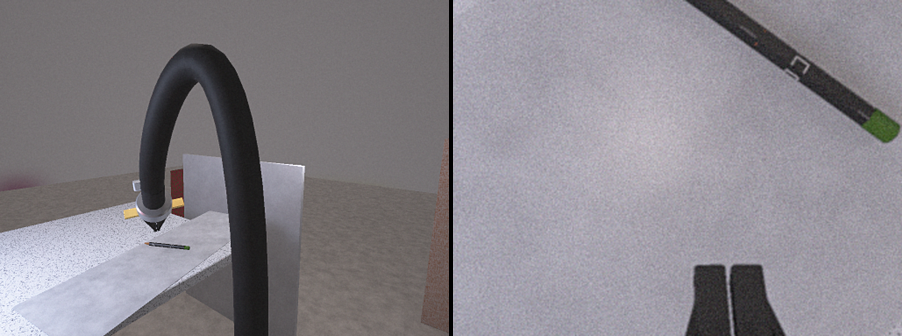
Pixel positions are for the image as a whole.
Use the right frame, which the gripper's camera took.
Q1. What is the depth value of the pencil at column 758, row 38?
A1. Approx. 0.182 m

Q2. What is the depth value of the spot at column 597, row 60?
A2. Approx. 0.185 m

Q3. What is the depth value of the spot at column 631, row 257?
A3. Approx. 0.188 m

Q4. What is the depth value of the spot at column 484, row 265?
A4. Approx. 0.181 m

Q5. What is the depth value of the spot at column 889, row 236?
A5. Approx. 0.201 m

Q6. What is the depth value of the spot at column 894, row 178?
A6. Approx. 0.201 m

